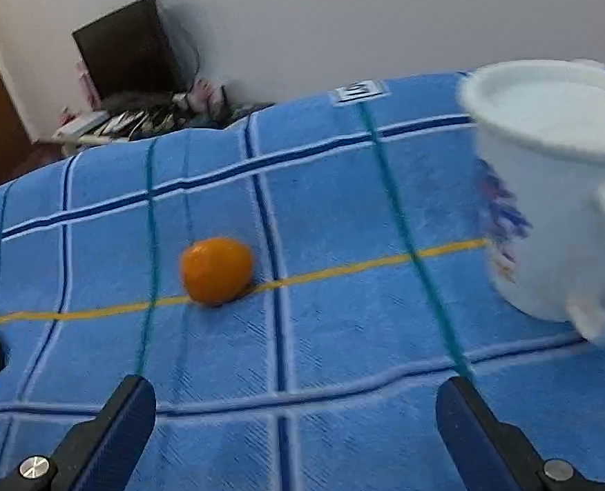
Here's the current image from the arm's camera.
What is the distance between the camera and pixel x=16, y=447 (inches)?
7 inches.
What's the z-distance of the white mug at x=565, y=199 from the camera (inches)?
5 inches.
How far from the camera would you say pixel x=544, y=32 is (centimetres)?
81 centimetres.
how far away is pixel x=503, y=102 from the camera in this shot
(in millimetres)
152 millimetres.
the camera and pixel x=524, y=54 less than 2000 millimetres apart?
Yes.
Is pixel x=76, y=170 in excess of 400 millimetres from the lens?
No.
